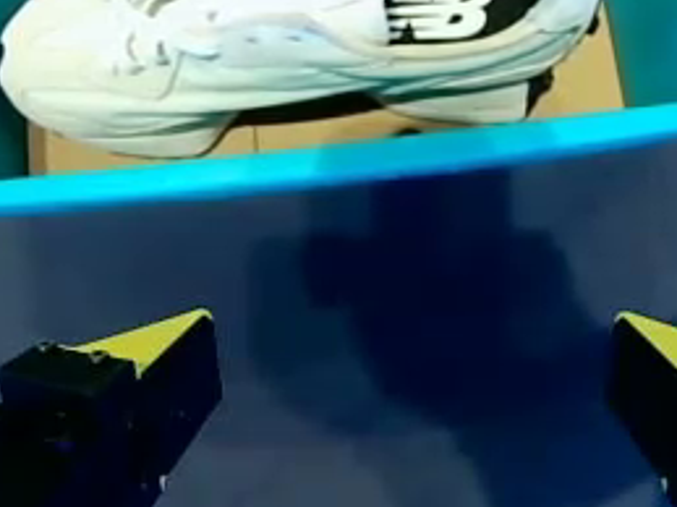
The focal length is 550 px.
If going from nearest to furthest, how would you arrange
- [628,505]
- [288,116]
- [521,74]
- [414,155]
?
[414,155] → [521,74] → [288,116] → [628,505]

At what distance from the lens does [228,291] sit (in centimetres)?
29.9

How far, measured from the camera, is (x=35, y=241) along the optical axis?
0.301 m

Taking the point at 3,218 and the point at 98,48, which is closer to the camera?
the point at 98,48

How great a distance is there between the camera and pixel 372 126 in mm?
284

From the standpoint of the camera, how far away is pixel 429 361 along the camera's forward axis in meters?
0.300

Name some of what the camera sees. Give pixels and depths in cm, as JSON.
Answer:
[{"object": "shoebox wall", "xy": [330, 165], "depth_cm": 15.1}]

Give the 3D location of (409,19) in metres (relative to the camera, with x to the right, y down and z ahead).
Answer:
(0.031, -0.106, 0.234)

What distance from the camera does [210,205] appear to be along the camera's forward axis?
29.4 cm

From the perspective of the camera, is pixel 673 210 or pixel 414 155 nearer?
pixel 414 155

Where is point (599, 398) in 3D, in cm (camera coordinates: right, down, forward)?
(15.2, 9.5, 30.0)

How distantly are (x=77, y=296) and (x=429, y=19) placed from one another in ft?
0.822

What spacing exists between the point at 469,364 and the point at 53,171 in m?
0.260

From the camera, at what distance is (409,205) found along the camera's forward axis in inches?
11.46

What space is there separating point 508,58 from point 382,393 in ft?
0.632

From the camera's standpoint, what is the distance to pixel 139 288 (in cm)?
30.1

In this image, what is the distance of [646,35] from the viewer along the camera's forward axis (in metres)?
0.238

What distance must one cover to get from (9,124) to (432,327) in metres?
0.265
